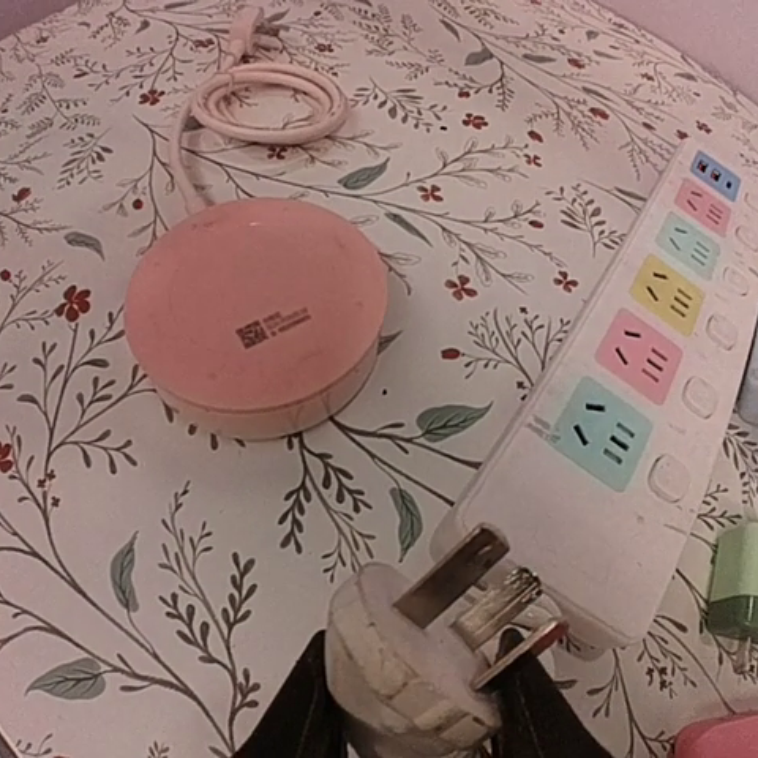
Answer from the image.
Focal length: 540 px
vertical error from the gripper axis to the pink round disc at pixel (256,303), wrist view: up by 0.032 meters
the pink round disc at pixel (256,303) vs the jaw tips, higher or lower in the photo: higher
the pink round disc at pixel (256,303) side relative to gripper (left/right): left
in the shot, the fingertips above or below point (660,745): above
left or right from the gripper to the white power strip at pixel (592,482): right
